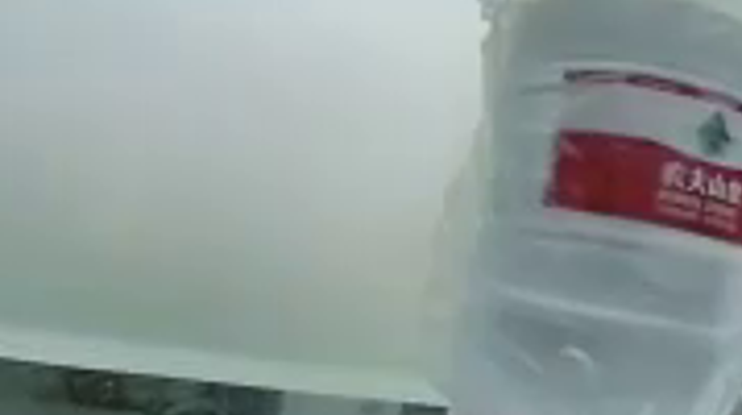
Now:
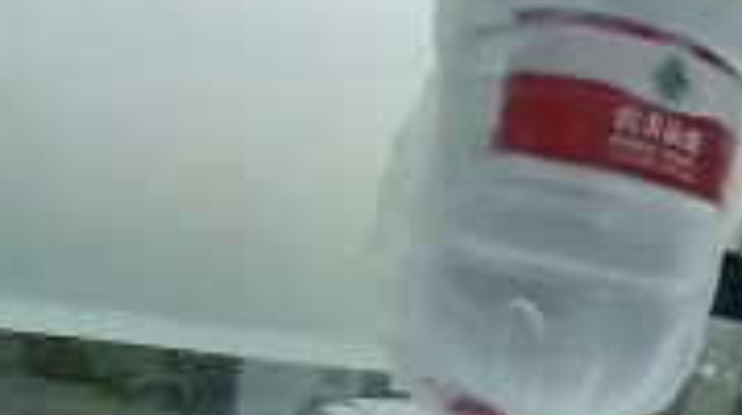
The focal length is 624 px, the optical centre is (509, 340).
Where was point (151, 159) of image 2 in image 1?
[198, 198]
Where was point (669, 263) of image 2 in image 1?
[713, 310]
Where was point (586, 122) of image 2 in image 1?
[634, 178]
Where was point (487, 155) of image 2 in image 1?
[539, 210]
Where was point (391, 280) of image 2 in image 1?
[445, 327]
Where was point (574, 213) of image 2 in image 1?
[622, 265]
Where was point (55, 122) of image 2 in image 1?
[105, 162]
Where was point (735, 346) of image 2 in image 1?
out of view
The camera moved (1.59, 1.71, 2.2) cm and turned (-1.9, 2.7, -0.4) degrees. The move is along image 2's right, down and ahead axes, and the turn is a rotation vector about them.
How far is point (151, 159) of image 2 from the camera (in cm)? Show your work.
Same point in image 1: (198, 198)
Lens distortion: too large to triangulate
Depth: about 83.1 cm
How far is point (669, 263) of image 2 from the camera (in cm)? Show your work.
Same point in image 1: (713, 310)
Lens distortion: small
Corrected for the turn = (713, 310) rotated by (1.9, -2.7, 0.4) degrees = (682, 291)
Disparity in y = 291 - 263 = 28 px
Pixels from centre = 291 - 340 = -49 px
Depth = (focal length * move down - pixels from centre * move ahead) / disparity = (624 * 1.71 - (-49) * 2.2) / 28 = (1067.04 - (-107.8)) / 28 = 1174.84 / 28 = 42.0 cm
